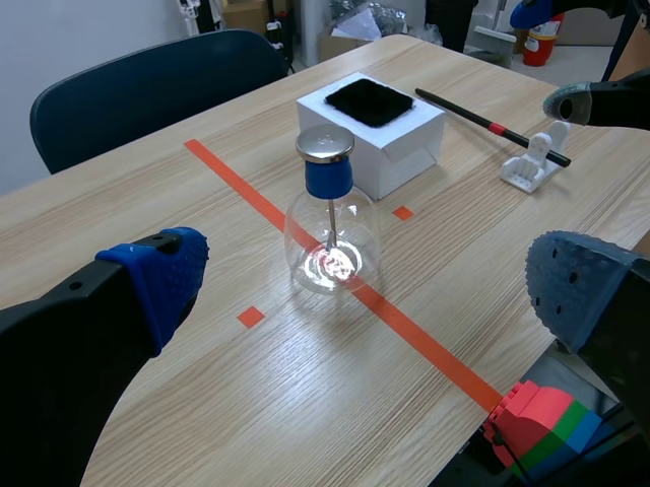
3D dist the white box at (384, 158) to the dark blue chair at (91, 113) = 18.3 in
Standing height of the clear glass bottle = 6.1 in
